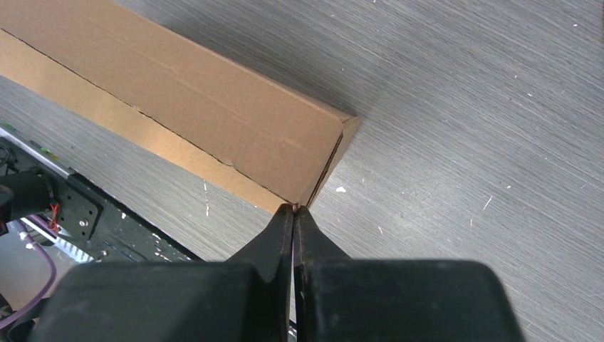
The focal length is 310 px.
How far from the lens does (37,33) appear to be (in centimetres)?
20.1

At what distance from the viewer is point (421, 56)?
0.303 m

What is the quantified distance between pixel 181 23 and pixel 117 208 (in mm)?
269

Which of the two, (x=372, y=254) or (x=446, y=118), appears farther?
(x=372, y=254)

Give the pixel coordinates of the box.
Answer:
(199, 107)

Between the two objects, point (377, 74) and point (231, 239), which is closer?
point (377, 74)

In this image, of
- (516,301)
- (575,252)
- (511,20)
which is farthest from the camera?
(516,301)

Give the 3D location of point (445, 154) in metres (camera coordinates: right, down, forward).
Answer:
(0.153, -0.021, 0.319)

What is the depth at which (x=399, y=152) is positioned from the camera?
32.9 cm

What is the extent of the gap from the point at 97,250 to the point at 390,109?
46.2 cm

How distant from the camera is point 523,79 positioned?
0.287m

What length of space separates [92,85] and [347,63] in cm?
22.9

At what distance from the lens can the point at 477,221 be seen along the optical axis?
12.85 inches

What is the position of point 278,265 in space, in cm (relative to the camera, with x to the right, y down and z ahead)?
(-0.5, 2.3, 7.7)

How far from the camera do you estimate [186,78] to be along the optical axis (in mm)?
193

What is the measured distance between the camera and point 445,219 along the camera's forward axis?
33.4 centimetres

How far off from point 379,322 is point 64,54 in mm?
250

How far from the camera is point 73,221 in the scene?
1.487ft
